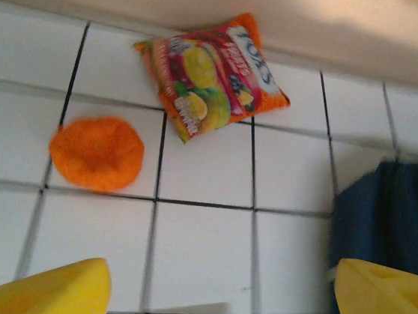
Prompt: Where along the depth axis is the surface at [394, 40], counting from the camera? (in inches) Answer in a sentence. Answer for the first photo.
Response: The distance from the camera to the surface at [394, 40] is 15.3 inches.

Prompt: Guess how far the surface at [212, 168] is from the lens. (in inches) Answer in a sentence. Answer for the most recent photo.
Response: The distance from the camera to the surface at [212, 168] is 12.2 inches.

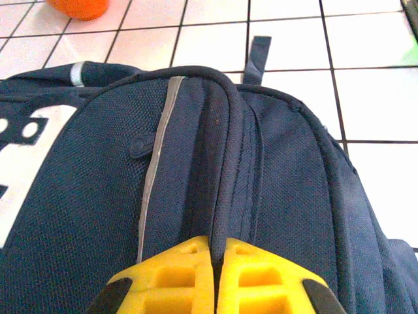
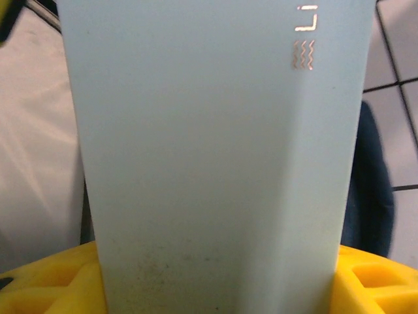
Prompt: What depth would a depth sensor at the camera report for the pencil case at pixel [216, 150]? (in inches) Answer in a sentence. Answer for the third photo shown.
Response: The pencil case at pixel [216, 150] appears at a camera distance of 2.2 inches.

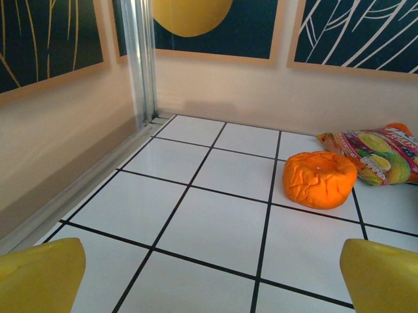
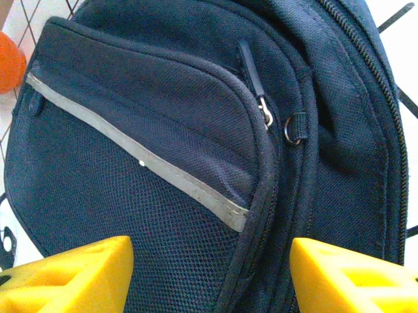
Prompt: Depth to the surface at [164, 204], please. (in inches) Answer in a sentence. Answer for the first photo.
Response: The surface at [164, 204] has a depth from the camera of 11.2 inches.

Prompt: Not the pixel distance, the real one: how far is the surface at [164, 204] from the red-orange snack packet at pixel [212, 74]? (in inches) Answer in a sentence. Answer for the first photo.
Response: In the real scene, the surface at [164, 204] and the red-orange snack packet at pixel [212, 74] are separated by 5.6 inches, point to point.

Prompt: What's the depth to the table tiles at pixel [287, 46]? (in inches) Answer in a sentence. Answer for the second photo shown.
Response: Relative to the camera, the table tiles at pixel [287, 46] sit at a depth of 13.0 inches.

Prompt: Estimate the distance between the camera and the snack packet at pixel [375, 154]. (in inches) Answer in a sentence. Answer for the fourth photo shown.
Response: The estimated depth of the snack packet at pixel [375, 154] from the camera is 13.5 inches.

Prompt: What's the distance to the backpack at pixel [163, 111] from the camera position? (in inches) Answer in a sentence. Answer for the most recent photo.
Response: The camera is separated from the backpack at pixel [163, 111] by 5.2 inches.

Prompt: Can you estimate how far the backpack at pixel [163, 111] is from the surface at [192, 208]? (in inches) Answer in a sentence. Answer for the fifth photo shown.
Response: The distance of the surface at [192, 208] from the backpack at pixel [163, 111] is about 2.0 inches.

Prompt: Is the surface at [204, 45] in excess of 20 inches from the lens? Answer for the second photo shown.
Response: no

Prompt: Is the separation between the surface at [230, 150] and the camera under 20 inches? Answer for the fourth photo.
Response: yes

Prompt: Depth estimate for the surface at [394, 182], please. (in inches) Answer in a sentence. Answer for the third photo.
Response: From the look of it, the surface at [394, 182] is 9.1 inches from the camera.

